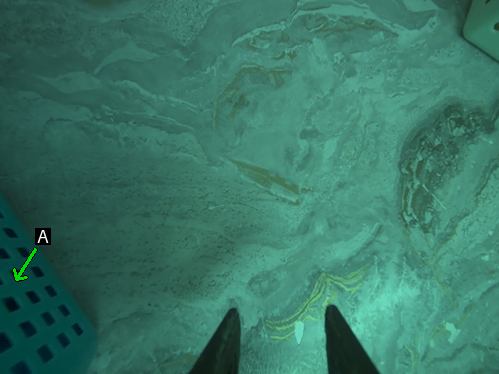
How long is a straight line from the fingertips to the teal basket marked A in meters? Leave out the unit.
0.115
